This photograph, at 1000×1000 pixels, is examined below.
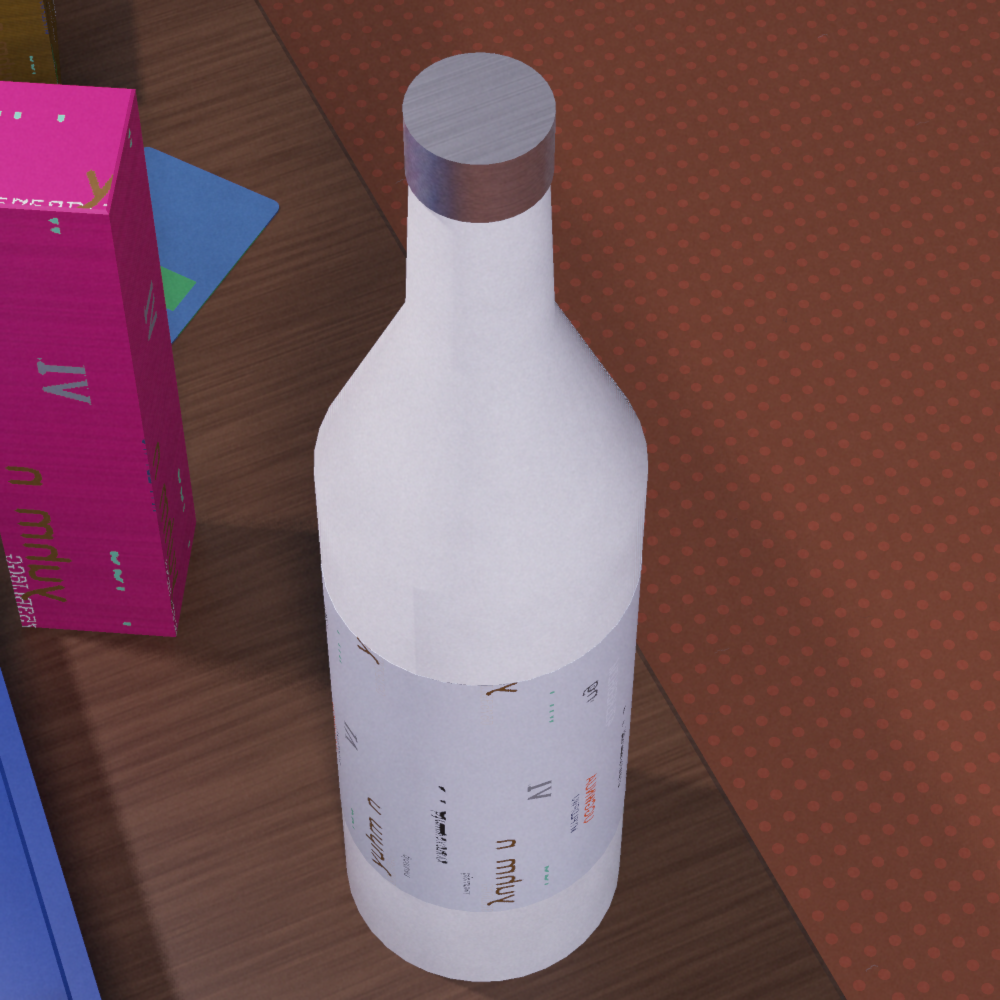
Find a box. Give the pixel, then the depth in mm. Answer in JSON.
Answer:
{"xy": [87, 371], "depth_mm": 761}

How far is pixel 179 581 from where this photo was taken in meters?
0.86

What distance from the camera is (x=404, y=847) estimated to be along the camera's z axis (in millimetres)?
747

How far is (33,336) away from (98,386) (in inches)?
0.95

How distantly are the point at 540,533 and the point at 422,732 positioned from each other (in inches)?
3.10

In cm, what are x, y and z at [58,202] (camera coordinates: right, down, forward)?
(-10.7, -7.2, 71.1)

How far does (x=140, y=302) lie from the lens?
2.500 ft

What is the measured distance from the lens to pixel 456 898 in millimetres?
759

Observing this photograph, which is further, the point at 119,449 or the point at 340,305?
the point at 340,305

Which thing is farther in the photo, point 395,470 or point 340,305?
point 340,305

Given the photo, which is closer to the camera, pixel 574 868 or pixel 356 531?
pixel 356 531

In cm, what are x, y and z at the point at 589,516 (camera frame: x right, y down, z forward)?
(2.0, 0.4, 64.6)

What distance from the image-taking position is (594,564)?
652 millimetres

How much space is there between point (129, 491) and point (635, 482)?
19.5cm

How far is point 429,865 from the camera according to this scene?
749mm

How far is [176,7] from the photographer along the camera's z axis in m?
1.01

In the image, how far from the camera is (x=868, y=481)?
1817mm

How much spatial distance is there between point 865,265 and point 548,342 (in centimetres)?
132.3
